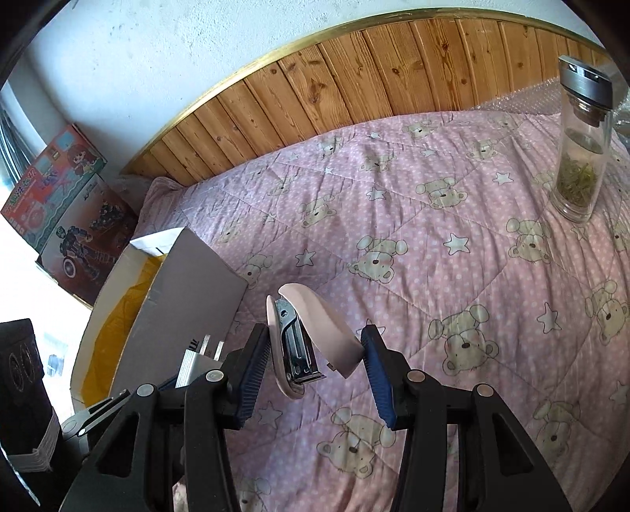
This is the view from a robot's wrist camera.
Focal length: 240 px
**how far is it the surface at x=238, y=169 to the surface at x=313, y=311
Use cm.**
57.3

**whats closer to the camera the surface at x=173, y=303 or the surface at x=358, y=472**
surface at x=358, y=472

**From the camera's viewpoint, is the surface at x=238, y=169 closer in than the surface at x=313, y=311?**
No

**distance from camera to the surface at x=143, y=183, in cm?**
70.7

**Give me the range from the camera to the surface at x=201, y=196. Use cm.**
61.1

